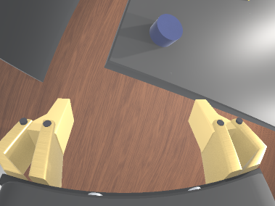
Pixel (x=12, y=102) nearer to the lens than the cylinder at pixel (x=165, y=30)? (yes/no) no
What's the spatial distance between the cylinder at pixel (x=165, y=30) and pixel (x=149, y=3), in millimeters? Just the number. 53
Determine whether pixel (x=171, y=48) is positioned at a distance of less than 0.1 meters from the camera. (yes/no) no
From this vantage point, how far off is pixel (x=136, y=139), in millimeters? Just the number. 1038
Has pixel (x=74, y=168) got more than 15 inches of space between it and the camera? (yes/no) yes
